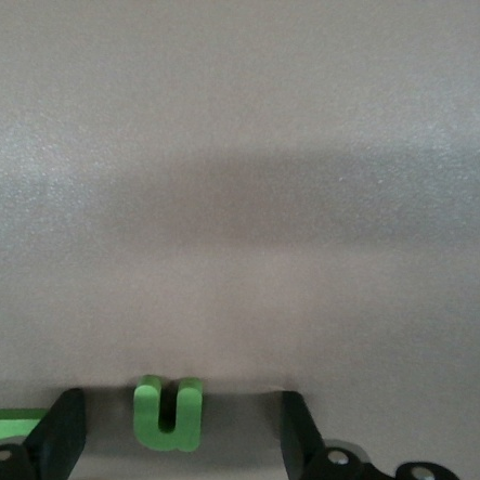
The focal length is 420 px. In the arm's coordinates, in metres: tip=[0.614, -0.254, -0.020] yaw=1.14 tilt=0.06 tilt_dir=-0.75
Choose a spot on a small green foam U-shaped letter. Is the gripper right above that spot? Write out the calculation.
Small green foam U-shaped letter: pixel (168, 439)
Where the gripper would land: (180, 423)
Offset right in the picture ≈ -0.003 m
Offset up in the picture ≈ 0.005 m (measured parallel to the ground, though from here the point appears below the landing spot)
Picture right, in the arm's axes = (cos(yaw), sin(yaw)) = (cos(1.14), sin(1.14)) = (0.418, 0.909)
Picture up, in the arm's axes = (-sin(yaw), cos(yaw)) = (-0.909, 0.418)
Move = offset right × picture right + offset up × picture up = -0.003 × (0.418, 0.909) + 0.005 × (-0.909, 0.418) = (-0.006, -0.001) m
Goal = tip + move = (0.614, -0.254) + (-0.006, -0.001) = (0.608, -0.255) m
Length of the move = √((-0.006)² + (-0.001)²) = 0.006 m
Lined up (within 0.02 m)? 0.006 < 0.02, so yes
